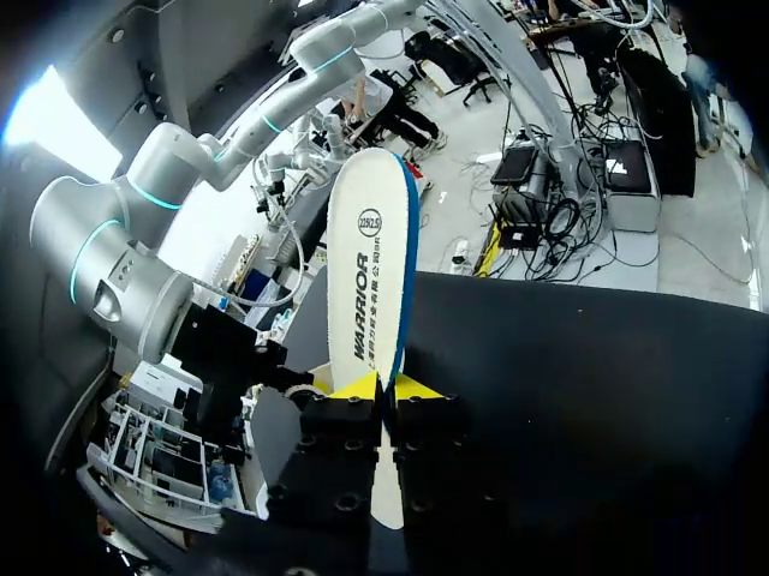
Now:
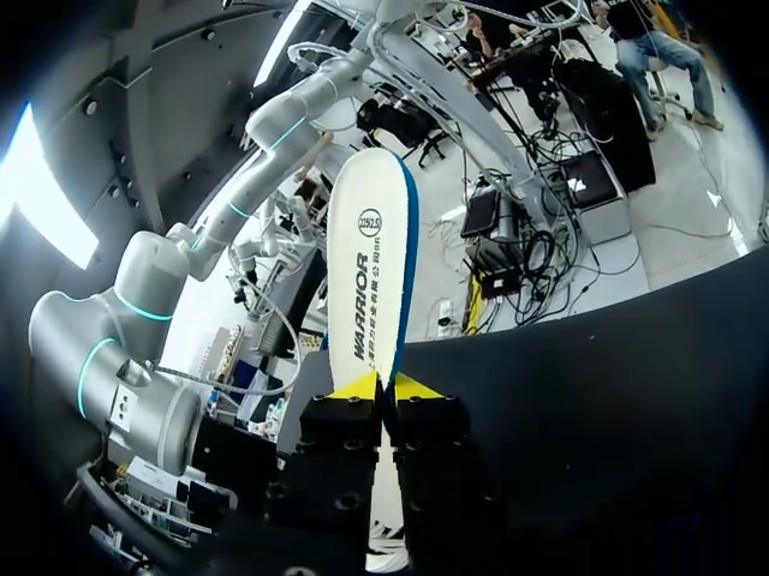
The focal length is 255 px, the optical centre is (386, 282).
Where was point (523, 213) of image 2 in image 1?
[556, 176]
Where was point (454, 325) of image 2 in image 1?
[467, 266]
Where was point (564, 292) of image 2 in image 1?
[577, 264]
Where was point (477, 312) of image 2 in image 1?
[491, 258]
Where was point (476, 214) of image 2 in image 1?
[510, 164]
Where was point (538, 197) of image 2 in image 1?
[574, 166]
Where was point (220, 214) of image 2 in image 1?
[251, 126]
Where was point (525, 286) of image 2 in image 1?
[542, 246]
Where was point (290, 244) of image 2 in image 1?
[320, 159]
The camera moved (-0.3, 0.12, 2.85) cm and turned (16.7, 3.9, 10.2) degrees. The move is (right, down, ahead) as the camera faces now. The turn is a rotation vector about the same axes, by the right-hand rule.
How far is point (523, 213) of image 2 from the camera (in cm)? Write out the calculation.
Match in image 1: (556, 176)
Lens distortion: too large to triangulate
Depth by eye ≈ 110.1 cm
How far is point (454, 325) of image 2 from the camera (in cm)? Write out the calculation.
Match in image 1: (467, 266)
Lens distortion: small
Corrected for the turn = (467, 266) rotated by (-16.7, -3.9, -10.2) degrees = (452, 328)
Disparity in y = 328 - 325 = 3 px, too small to triangulate
Depth by eye ≈ 138.7 cm
